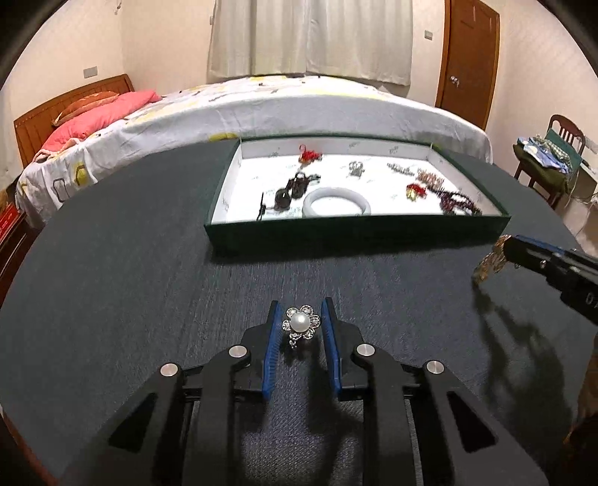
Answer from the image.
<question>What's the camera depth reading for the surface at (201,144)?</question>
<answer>The surface at (201,144) sits about 46.5 centimeters away.</answer>
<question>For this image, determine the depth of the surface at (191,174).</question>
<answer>It's about 32.2 centimeters away.</answer>
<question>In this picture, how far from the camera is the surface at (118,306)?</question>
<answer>The depth is 14.8 centimeters.</answer>
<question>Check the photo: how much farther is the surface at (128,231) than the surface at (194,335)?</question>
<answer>Roughly 8.1 centimeters.</answer>
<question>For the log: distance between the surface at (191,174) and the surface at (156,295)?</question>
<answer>Roughly 23.3 centimeters in a straight line.</answer>
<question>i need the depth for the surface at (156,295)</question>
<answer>The depth is 16.0 centimeters.</answer>
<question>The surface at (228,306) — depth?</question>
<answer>Estimated at 15.6 centimeters.</answer>
